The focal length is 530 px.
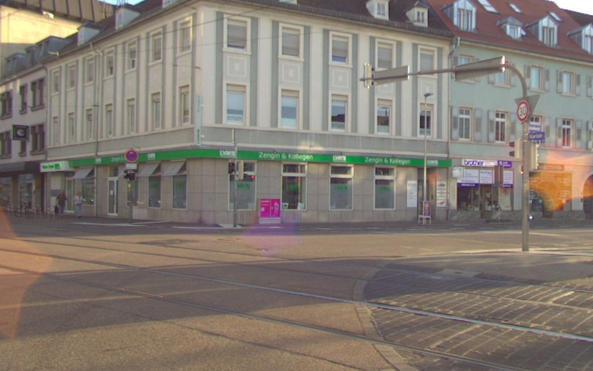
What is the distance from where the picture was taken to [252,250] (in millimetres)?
13706

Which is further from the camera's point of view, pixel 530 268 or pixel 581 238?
pixel 581 238

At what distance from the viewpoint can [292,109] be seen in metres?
33.3

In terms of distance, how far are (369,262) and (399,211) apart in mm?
20156

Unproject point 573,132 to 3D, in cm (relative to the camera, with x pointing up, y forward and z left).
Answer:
(364, 3560, -1967)

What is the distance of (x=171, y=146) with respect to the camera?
29.0m

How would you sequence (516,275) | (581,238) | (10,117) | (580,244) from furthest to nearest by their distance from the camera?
(10,117), (581,238), (580,244), (516,275)

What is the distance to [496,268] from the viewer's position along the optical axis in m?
10.2

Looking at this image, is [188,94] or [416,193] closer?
[188,94]

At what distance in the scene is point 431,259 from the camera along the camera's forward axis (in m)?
11.9

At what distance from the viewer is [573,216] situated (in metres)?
35.3

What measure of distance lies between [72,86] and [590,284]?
38.3m

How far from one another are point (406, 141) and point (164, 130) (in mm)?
13731

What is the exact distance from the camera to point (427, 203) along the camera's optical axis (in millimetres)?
28846

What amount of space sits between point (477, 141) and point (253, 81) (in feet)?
48.5

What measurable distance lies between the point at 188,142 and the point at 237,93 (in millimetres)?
3547

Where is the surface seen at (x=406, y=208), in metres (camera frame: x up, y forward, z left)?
(-1.32, 30.83, -6.56)

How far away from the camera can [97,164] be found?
34470 mm

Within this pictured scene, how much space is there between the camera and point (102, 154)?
3508 centimetres

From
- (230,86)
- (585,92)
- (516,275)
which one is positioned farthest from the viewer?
(585,92)

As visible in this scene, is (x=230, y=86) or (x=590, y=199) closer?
(x=230, y=86)

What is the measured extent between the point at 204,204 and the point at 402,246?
1369 cm

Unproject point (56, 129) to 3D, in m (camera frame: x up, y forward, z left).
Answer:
(4.09, 41.52, 17.79)
